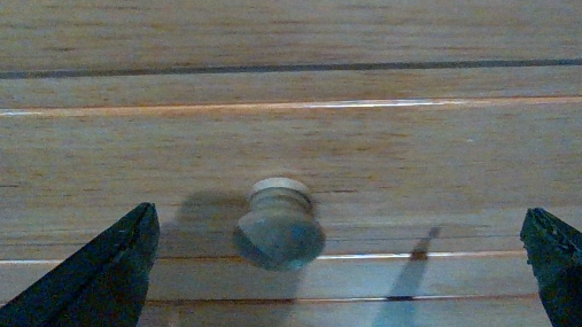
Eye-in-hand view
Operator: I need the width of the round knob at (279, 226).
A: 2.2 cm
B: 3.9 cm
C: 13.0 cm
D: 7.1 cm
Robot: A
